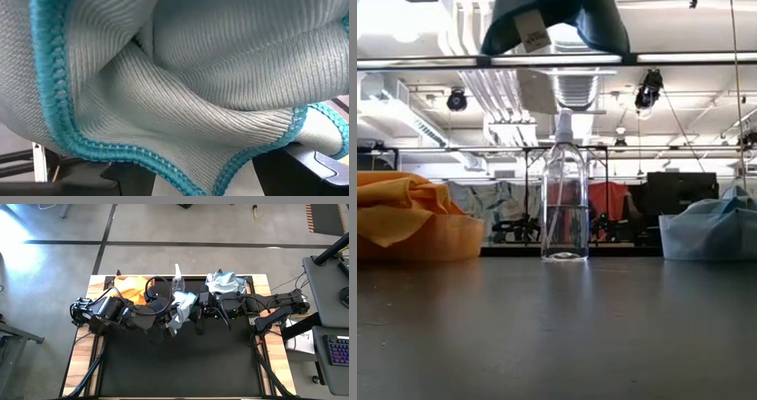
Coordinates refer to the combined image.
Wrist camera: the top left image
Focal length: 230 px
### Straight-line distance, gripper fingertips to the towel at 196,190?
approx. 3 cm

